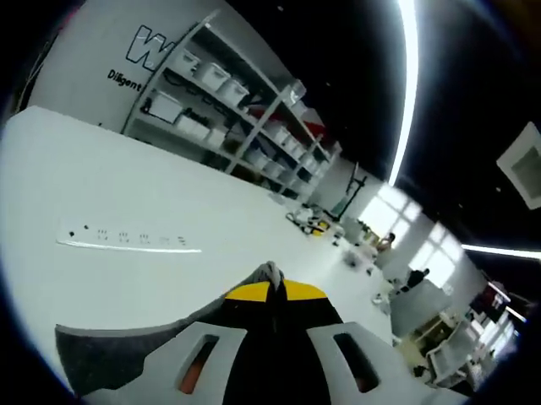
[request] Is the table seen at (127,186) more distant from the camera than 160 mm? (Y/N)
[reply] Y
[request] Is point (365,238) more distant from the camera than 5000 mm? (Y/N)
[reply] N
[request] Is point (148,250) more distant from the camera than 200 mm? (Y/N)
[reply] Y
